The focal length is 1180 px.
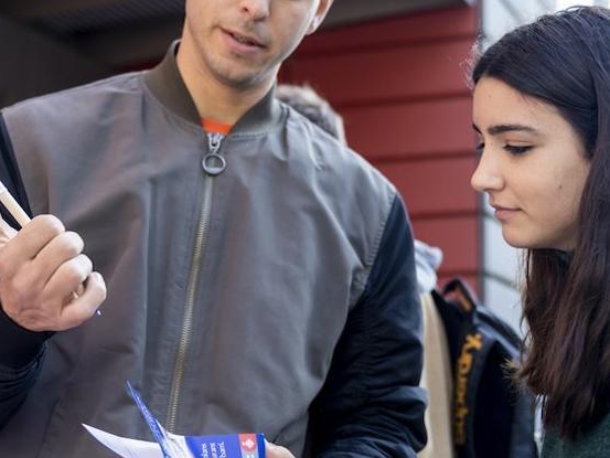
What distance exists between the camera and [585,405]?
171cm

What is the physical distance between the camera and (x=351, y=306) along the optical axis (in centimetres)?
243

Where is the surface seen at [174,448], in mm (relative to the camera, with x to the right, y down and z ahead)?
(-200, 338, 1822)

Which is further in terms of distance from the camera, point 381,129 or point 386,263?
point 381,129

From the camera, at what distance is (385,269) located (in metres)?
2.50

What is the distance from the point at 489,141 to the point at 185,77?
2.47 ft

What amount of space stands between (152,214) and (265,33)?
45 centimetres

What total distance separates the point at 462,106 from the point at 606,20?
17.7 ft

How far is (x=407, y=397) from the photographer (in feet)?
8.06

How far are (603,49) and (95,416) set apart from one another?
1.08m

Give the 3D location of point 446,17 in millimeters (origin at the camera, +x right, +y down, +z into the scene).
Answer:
(894, -1340, 7463)

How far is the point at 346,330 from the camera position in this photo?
8.06ft

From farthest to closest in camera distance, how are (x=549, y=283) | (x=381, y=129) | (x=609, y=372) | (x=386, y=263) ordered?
1. (x=381, y=129)
2. (x=386, y=263)
3. (x=549, y=283)
4. (x=609, y=372)

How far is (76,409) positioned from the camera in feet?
6.96

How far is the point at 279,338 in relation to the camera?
2.25 m

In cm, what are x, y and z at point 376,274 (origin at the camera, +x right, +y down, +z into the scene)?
(15, 10, 248)

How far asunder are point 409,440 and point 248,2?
954mm

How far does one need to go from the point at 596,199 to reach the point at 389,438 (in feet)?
2.65

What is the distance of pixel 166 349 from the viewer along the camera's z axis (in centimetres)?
218

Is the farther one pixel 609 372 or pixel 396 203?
pixel 396 203

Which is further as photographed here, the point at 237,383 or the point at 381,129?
the point at 381,129

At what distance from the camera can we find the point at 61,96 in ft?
7.84

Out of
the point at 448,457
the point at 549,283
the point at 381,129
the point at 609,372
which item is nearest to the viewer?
the point at 609,372
